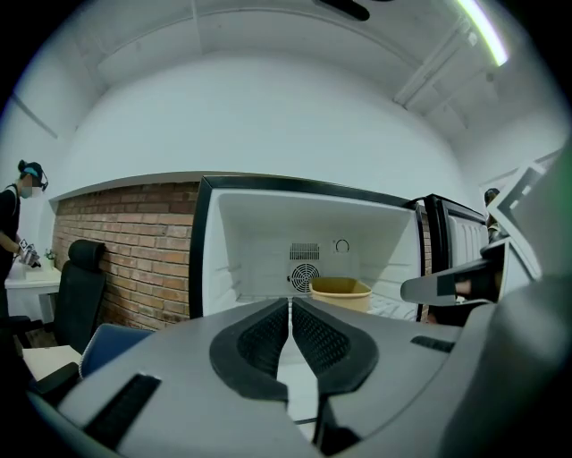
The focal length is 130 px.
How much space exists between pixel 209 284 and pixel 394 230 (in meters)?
0.375

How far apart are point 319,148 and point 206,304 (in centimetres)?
66.1

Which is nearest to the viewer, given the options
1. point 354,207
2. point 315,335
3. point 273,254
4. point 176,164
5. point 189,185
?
point 315,335

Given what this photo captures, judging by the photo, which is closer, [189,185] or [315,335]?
[315,335]

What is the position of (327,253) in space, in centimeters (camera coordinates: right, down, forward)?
(12.1, 6.9, 39.7)

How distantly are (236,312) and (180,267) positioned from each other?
25.10 inches

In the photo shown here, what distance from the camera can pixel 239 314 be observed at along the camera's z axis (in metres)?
0.075

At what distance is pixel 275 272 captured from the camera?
1.208ft

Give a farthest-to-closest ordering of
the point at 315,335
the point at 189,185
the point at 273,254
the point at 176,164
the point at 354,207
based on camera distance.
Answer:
1. the point at 189,185
2. the point at 176,164
3. the point at 273,254
4. the point at 354,207
5. the point at 315,335

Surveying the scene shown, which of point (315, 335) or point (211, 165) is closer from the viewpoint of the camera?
point (315, 335)

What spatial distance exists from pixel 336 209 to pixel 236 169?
430 mm

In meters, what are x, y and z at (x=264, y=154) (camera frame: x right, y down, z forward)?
(-0.095, -0.311, 0.499)

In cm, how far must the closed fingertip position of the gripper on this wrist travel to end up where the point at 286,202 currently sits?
12.5

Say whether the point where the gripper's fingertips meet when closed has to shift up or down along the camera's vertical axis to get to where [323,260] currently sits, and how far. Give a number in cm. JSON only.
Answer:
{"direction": "down", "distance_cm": 3.6}

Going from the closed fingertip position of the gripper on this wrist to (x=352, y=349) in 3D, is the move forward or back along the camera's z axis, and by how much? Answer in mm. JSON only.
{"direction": "back", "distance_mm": 67}

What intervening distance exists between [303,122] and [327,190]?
24.02 inches

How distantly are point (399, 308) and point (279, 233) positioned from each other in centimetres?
35.7

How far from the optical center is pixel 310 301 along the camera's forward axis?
0.099 meters

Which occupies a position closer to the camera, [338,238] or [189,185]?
[338,238]

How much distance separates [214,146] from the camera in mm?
474

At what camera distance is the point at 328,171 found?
0.533m

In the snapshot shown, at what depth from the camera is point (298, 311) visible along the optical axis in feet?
0.315

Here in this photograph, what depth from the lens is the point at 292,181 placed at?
0.181 metres

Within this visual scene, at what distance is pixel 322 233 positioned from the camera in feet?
1.327

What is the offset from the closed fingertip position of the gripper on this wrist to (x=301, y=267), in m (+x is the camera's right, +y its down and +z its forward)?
(0.032, 0.050, 0.268)

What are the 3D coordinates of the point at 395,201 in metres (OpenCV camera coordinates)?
(0.196, -0.053, 0.204)

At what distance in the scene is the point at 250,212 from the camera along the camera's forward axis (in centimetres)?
22.3
